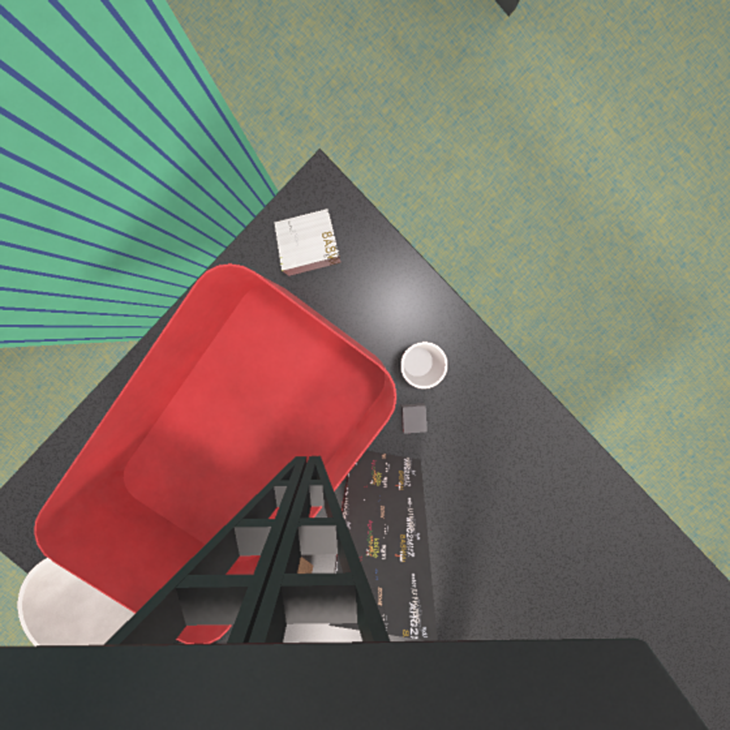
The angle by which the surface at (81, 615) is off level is 60 deg.
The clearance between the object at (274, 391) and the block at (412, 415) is 3.0 cm.
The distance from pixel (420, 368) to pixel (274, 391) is 19.3 cm.
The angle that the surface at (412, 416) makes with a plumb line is 90 deg.
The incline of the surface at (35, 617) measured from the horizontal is 78 deg.
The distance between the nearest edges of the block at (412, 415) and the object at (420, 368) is 3.4 cm.
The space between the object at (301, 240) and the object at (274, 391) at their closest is 1.7 cm.
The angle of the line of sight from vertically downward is 6 deg.
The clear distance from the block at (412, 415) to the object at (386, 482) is 3.6 cm.
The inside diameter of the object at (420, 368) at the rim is 5.0 cm.
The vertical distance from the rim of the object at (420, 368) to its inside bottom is 4.4 cm.
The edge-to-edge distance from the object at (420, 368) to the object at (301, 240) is 13.4 cm.
